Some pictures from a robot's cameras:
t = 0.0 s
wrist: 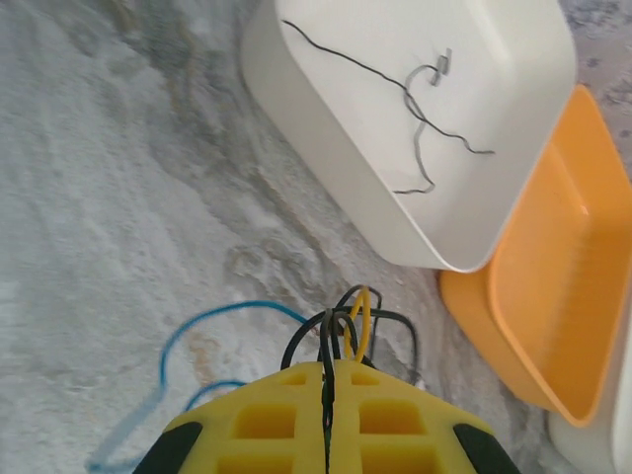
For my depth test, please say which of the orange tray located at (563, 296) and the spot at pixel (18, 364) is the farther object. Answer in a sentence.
The farther one is the orange tray located at (563, 296).
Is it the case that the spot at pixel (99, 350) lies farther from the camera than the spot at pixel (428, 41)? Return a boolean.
False
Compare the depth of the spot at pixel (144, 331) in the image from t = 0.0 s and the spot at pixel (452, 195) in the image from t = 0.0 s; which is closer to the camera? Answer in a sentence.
The nearer one is the spot at pixel (144, 331) in the image from t = 0.0 s.
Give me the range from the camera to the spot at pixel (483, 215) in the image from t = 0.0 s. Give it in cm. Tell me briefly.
Around 35.1cm.
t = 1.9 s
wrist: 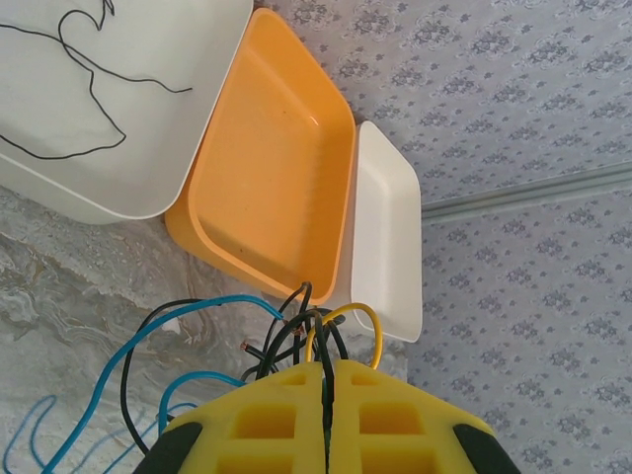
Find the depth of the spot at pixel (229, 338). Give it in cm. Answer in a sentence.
I'd estimate 46.0cm.
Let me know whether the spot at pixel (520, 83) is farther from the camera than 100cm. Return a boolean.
False
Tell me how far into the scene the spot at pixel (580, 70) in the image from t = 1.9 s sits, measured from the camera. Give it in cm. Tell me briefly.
57.8cm or so.
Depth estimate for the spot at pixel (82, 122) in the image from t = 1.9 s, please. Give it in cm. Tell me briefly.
Roughly 35.3cm.
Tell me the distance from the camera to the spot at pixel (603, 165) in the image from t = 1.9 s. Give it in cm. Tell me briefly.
Estimated at 77.6cm.
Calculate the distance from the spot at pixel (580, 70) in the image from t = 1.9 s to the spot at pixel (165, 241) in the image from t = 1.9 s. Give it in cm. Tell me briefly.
Just about 63.5cm.
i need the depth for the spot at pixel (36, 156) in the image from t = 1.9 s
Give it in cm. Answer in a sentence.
The spot at pixel (36, 156) in the image from t = 1.9 s sits about 31.8cm away.
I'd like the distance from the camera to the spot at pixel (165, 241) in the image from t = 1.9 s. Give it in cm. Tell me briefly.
Roughly 41.0cm.
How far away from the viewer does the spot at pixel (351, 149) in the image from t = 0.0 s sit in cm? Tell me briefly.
Looks like 24.4cm.
